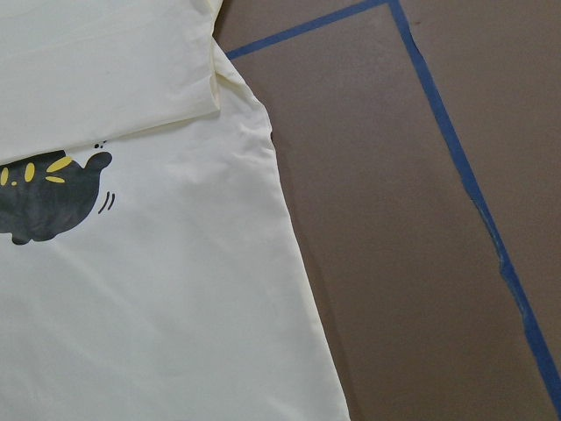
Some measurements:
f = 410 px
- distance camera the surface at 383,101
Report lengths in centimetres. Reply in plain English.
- From the viewpoint of this photo, the surface at 383,101 is 33.2 cm away.
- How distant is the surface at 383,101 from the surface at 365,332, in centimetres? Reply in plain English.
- The actual distance between the surface at 365,332 and the surface at 383,101 is close to 18.3 cm.
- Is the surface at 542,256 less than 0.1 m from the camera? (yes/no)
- no
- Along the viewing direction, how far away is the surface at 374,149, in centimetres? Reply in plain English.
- The distance between the lens and the surface at 374,149 is 32.2 cm.
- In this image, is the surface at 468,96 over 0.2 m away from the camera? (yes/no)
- yes
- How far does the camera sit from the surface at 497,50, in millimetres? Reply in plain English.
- The surface at 497,50 lies at roughly 323 mm from the camera.
